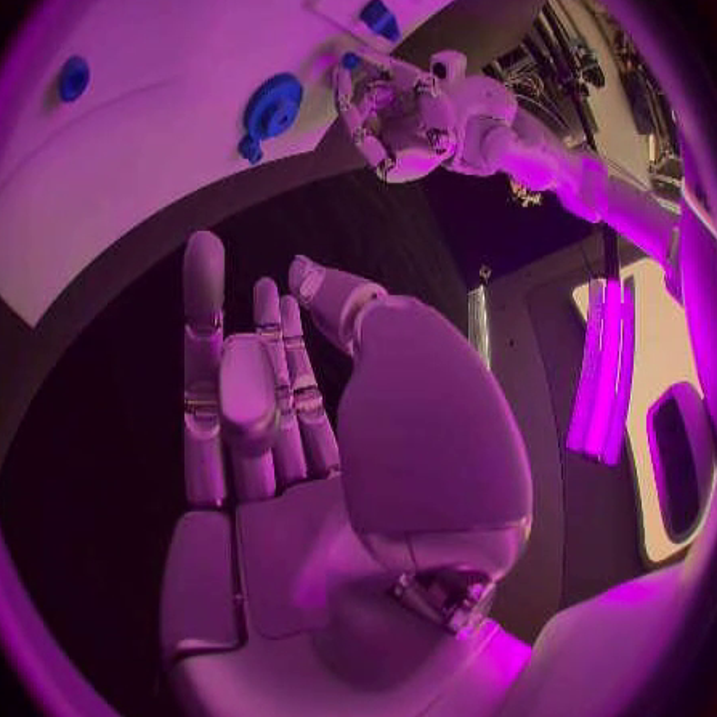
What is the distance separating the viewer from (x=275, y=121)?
137mm

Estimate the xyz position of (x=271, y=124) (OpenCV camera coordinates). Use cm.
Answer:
(-7.5, -16.7, 13.7)

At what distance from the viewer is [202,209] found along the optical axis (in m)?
0.198

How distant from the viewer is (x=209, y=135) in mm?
111

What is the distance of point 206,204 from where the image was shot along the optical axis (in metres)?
0.196

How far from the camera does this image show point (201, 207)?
192 millimetres

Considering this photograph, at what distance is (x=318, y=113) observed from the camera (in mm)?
198

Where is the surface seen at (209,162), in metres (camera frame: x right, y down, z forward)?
(-0.136, -0.144, 0.136)

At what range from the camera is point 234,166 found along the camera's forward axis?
171 millimetres

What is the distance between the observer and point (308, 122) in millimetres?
204

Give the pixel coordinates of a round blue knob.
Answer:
[273,109]
